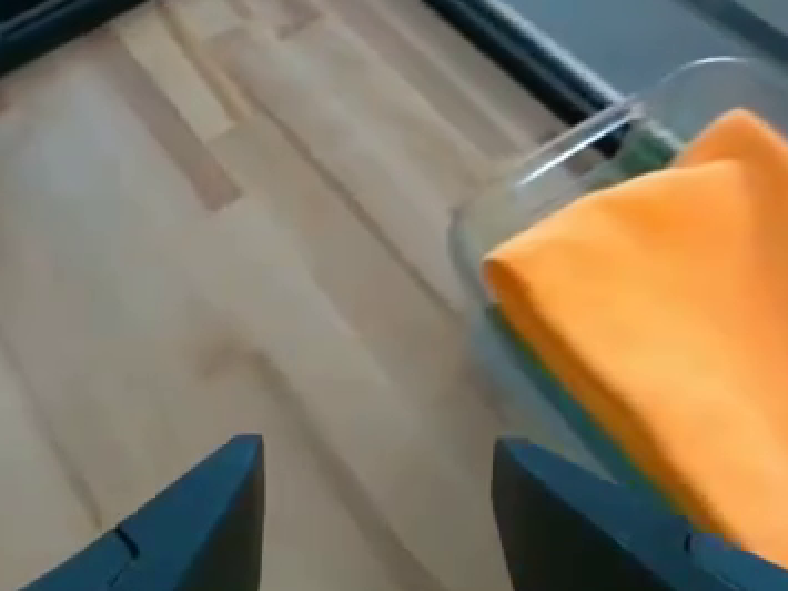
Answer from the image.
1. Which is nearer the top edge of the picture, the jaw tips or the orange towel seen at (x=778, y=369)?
The orange towel seen at (x=778, y=369) is closer to the top edge than the jaw tips.
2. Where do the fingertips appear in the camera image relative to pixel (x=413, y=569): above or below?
In the camera image, the fingertips are above pixel (x=413, y=569).
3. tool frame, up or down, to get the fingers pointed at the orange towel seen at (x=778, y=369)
The gripper should go down.
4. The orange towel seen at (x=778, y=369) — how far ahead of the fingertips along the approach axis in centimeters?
That'd be 16.6 cm.
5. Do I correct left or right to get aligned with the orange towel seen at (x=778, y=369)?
Pretty sure it's right.
